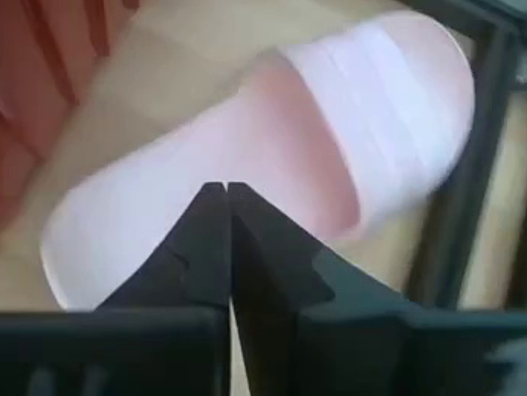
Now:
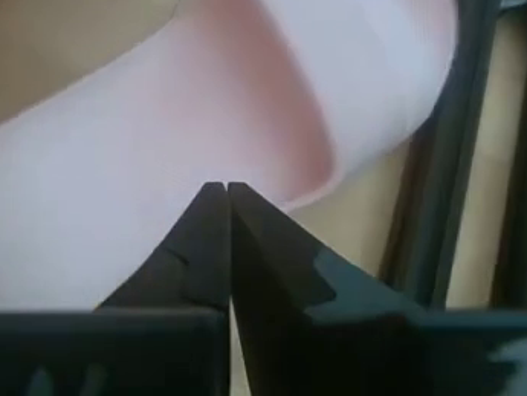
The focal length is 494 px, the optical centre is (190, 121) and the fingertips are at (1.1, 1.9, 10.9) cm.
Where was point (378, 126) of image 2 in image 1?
[398, 182]
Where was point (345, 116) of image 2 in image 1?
[370, 174]
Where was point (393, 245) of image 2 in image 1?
[411, 282]
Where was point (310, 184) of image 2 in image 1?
[340, 228]
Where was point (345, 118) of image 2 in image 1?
[370, 175]
